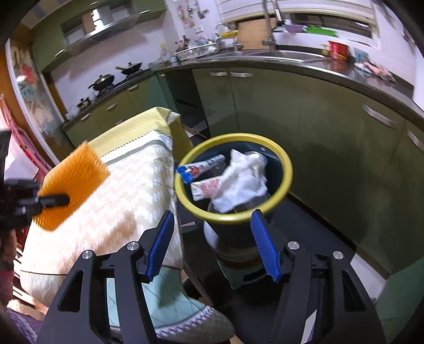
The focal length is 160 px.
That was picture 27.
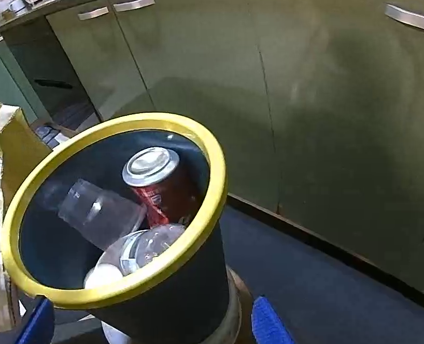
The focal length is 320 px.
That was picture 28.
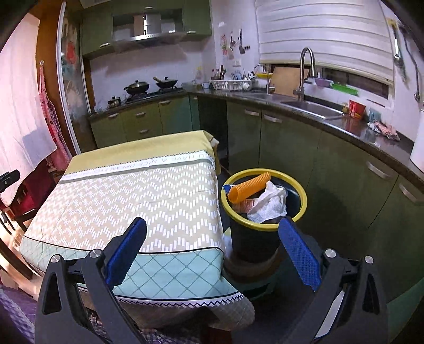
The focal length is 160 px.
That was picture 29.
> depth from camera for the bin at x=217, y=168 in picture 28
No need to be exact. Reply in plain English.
Its depth is about 28 cm.
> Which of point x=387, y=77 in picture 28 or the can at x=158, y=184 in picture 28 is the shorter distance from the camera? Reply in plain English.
The can at x=158, y=184 in picture 28, by the look of it.
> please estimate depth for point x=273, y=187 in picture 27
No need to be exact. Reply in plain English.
Close to 35 cm.
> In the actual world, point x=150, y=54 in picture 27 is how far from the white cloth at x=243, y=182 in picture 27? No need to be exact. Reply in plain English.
About 248 cm.
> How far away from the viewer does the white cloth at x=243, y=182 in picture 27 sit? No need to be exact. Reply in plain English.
Maybe 31 cm.
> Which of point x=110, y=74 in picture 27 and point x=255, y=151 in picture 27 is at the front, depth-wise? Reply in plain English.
point x=255, y=151 in picture 27
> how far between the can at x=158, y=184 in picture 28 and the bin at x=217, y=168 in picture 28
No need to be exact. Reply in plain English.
Straight line: 8 cm.
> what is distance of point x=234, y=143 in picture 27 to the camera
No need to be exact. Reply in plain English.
I'd say 41 cm.
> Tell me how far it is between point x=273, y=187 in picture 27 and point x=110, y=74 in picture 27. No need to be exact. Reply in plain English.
Best guess: 220 cm.
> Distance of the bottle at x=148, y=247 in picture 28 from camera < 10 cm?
No.
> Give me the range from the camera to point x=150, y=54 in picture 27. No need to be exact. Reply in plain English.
Looks like 182 cm.
